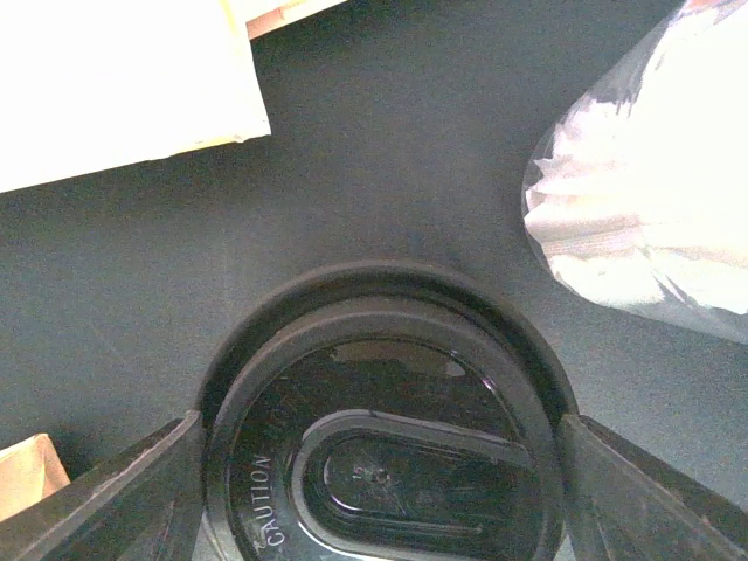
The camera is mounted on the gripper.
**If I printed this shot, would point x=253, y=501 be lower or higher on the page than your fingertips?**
lower

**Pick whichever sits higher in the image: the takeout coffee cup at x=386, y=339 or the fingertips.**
the takeout coffee cup at x=386, y=339

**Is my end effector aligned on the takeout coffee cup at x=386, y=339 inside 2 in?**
yep

